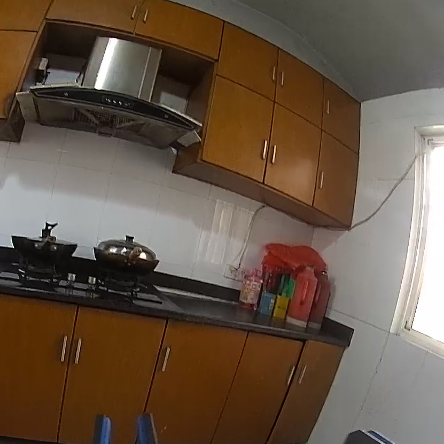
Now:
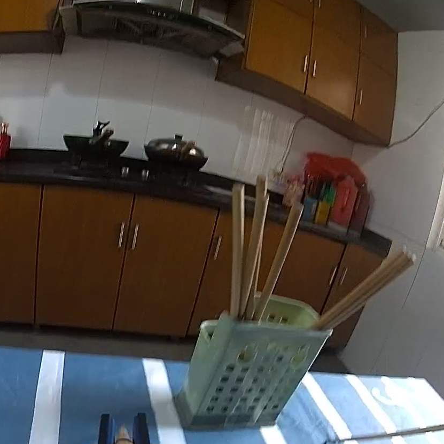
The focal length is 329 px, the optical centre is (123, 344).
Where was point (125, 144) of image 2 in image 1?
[73, 247]
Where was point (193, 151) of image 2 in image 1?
[142, 255]
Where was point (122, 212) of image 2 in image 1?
[65, 325]
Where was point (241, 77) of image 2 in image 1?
[197, 169]
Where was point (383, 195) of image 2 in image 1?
[344, 282]
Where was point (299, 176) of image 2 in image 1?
[257, 270]
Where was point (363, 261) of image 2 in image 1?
[322, 356]
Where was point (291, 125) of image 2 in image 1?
[250, 215]
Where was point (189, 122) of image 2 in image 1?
[143, 218]
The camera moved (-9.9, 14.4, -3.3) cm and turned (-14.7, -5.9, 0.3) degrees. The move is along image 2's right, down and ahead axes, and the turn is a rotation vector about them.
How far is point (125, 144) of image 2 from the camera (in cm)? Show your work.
In image 1: (73, 247)
Lens distortion: too large to triangulate
Depth by eye ≈ 135.0 cm
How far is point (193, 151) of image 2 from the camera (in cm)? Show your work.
In image 1: (142, 255)
Lens distortion: too large to triangulate
Depth by eye ≈ 135.1 cm
